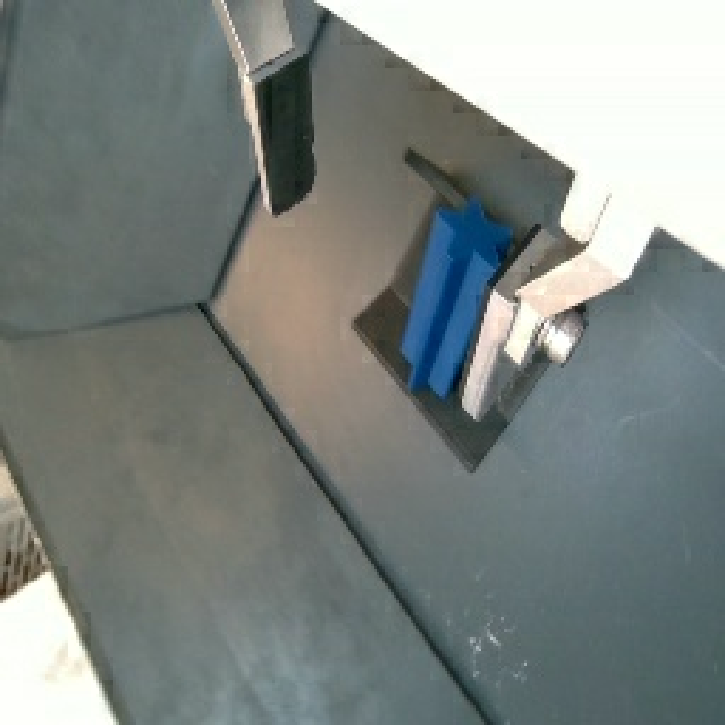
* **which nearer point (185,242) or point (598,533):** point (598,533)
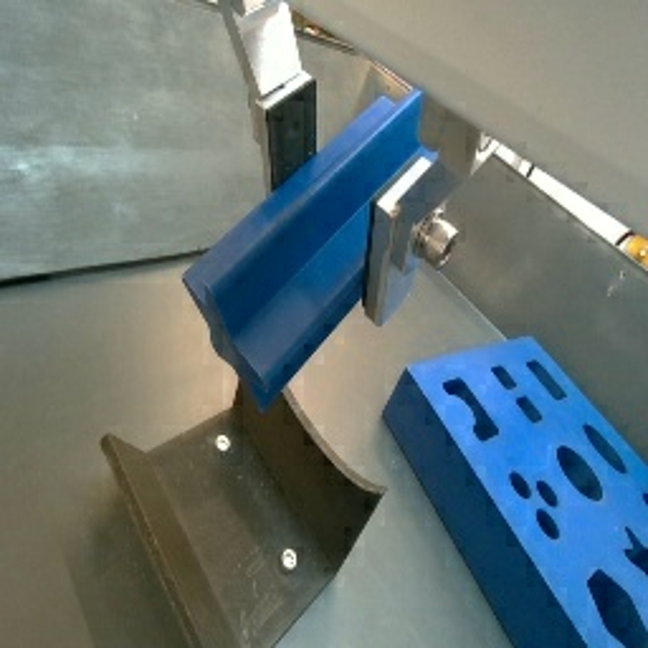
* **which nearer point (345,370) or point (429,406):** point (429,406)
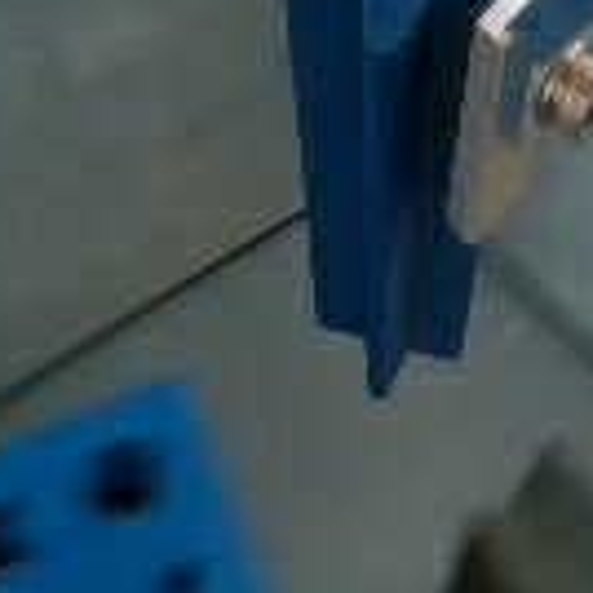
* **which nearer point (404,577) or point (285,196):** point (404,577)
